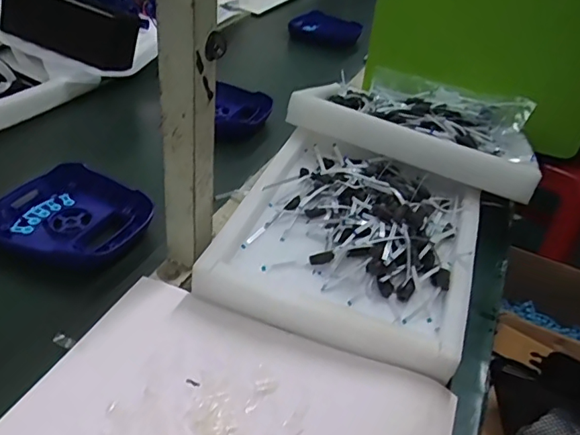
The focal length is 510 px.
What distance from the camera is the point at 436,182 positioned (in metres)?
0.708

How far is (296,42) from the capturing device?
1.317m

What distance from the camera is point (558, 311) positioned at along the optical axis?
1472 mm

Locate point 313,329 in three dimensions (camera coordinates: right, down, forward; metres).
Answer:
(0.025, 0.117, 0.535)

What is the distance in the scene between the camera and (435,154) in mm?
723

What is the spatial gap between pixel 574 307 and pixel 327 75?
947mm

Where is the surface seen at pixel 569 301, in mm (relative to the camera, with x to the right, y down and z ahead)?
(782, 234, 1438)

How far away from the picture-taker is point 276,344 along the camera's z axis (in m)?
0.535

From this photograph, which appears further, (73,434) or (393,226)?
(393,226)

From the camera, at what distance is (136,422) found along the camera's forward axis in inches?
17.94

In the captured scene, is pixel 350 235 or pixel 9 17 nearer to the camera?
pixel 350 235

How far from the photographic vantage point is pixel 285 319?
1.775 feet

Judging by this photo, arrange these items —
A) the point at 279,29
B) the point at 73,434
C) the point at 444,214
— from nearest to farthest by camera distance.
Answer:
the point at 73,434, the point at 444,214, the point at 279,29

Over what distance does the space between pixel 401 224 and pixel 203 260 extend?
23.7cm

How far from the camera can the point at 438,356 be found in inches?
19.78

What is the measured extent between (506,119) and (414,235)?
0.402 m

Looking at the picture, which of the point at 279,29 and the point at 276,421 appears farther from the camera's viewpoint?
the point at 279,29

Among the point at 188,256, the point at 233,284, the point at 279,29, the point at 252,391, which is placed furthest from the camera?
the point at 279,29

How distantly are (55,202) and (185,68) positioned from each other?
33.1 centimetres

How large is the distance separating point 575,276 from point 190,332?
122.2 centimetres

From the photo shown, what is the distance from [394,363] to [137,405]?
0.249 m

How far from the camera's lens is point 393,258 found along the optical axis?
1.893 ft

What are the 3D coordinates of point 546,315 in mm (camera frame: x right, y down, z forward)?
(744, 283, 1491)
